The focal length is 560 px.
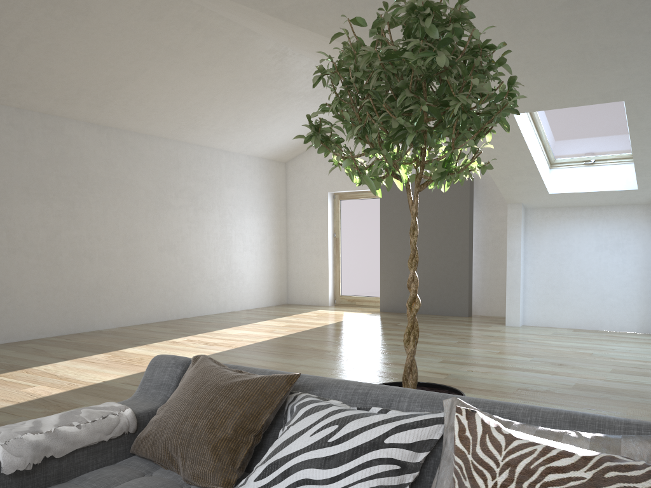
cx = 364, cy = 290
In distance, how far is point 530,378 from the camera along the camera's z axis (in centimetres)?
480

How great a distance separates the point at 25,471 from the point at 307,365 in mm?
3762

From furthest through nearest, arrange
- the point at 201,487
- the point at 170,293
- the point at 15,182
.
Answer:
the point at 170,293, the point at 15,182, the point at 201,487

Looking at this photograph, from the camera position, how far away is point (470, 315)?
9120mm

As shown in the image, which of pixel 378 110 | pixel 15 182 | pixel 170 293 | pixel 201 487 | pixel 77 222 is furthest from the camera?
pixel 170 293

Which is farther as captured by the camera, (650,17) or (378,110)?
(650,17)

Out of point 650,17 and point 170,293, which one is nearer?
point 650,17

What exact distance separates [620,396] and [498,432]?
3.43 meters

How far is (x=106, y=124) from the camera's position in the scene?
7623 mm

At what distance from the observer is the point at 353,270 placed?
10.7m

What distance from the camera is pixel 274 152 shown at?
10.4 meters

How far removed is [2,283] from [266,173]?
5068 mm

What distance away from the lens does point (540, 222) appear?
25.7 feet

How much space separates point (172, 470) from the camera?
178cm

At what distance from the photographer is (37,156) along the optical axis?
6.88m

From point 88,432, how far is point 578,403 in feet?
10.9

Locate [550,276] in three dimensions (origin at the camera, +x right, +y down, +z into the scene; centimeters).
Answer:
(257, -20, 782)

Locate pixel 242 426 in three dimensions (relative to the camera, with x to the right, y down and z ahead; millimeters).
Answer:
(-367, 409, 1697)

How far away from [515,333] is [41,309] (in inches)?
235

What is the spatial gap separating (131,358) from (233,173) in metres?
4.92

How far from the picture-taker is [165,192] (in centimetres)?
857

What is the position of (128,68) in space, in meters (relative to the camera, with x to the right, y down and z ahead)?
(-2.77, -2.61, 6.62)

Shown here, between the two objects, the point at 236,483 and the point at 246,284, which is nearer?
the point at 236,483
